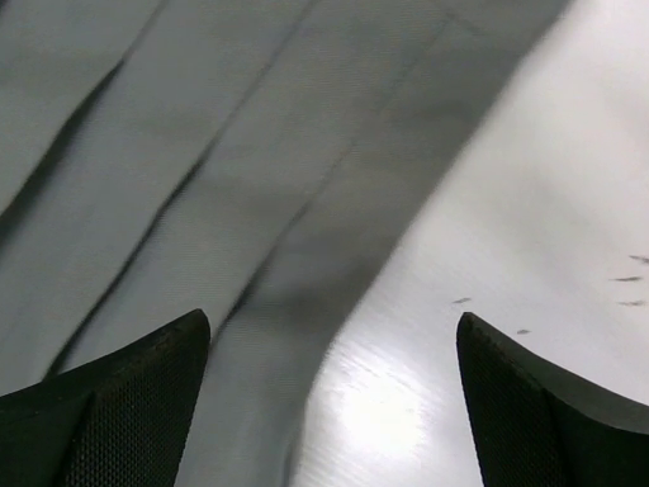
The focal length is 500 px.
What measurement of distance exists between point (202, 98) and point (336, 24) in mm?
63

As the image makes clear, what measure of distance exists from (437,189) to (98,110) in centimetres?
14.8

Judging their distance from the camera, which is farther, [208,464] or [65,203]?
[208,464]

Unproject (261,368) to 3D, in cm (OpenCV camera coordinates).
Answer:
(-3.0, 6.0, 23.7)

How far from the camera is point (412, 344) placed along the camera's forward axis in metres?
0.25

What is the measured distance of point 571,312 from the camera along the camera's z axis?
237mm

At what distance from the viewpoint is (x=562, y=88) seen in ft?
0.68

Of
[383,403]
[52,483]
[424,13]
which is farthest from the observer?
[383,403]

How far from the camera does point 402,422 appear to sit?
0.854 ft

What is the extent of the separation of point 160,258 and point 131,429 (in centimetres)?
13.7

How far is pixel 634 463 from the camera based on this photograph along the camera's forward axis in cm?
5.3

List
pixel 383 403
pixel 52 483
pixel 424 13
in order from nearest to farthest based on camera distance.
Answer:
pixel 52 483
pixel 424 13
pixel 383 403

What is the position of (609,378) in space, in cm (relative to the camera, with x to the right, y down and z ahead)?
(14.8, 7.0, 24.8)

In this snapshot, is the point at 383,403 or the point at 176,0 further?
the point at 383,403

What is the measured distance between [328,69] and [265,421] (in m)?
0.17

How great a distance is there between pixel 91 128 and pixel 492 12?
16.8 cm

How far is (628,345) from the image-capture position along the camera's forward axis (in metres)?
0.24

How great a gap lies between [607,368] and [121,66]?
27.0cm

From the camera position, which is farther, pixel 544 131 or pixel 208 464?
pixel 208 464

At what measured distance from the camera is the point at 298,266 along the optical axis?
0.753 ft

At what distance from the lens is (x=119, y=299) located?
0.23 metres

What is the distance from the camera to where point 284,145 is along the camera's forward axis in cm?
21.4

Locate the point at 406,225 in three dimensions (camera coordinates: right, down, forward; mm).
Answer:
(36, -8, 217)
